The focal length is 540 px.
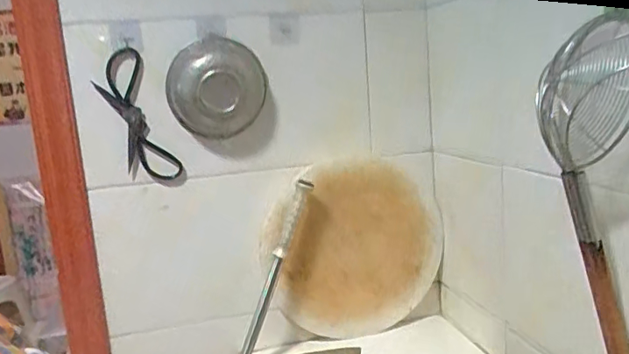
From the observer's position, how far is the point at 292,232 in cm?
101.2

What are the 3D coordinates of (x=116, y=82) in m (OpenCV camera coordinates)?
(-0.341, -0.162, 0.931)

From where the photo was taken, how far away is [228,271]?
1.096 m

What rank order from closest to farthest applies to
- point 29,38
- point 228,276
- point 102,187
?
point 29,38, point 102,187, point 228,276

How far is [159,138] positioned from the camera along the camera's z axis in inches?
37.92

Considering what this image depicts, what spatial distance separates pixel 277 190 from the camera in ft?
3.326

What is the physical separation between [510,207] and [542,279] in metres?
0.153

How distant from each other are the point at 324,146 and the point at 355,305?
339 millimetres

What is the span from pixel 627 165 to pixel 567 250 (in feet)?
1.083

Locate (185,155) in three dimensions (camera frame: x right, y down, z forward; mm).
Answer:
(-234, -39, 983)

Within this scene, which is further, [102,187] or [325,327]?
[325,327]

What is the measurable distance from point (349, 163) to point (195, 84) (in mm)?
352

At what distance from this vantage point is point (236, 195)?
40.06 inches

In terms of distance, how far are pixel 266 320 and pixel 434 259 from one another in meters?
0.373

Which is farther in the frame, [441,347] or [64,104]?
[441,347]

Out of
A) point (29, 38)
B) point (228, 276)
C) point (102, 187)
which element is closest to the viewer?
point (29, 38)

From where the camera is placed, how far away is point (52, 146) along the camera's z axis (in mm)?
929

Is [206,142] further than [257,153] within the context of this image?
No

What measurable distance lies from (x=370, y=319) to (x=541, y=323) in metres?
0.341

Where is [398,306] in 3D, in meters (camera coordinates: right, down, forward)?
(0.179, 0.276, 1.158)

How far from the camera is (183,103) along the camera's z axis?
0.938 metres

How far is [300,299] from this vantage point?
1.119m

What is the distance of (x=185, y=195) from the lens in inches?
40.74
